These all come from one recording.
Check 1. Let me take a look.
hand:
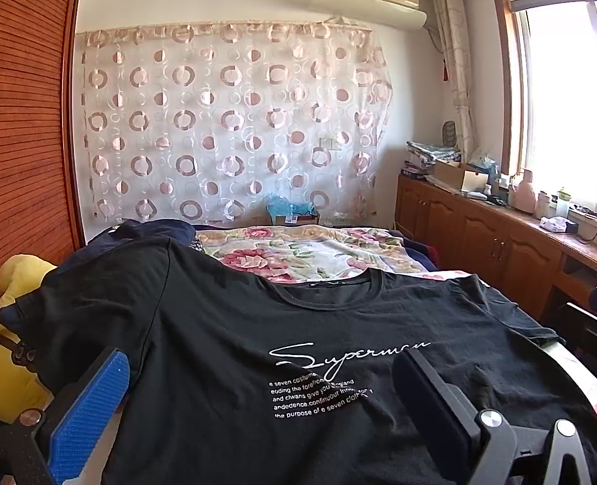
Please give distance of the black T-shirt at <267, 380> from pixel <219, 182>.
around 1.88 m
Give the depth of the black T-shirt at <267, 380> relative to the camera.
around 0.28 m
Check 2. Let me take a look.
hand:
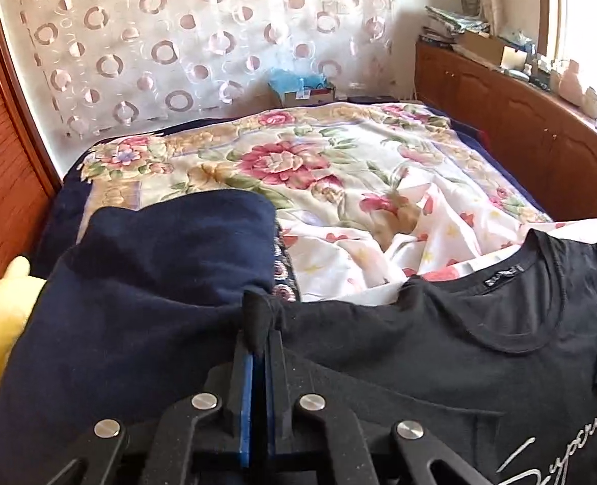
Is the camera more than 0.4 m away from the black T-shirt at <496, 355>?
no
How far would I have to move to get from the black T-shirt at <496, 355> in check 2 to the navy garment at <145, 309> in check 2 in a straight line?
around 0.24 m
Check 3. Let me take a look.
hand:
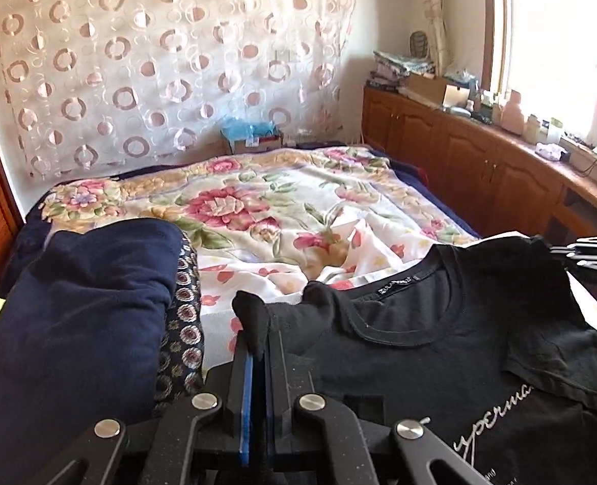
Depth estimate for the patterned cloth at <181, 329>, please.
around 0.20 m
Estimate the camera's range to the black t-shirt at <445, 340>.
around 0.26 m
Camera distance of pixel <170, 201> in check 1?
around 1.98 m
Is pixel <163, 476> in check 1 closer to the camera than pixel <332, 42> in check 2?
yes
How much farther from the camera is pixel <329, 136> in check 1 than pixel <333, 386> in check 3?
1.84 m
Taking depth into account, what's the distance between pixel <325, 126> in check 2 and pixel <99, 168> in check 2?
around 0.76 m
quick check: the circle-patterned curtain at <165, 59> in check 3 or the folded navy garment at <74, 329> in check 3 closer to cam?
the folded navy garment
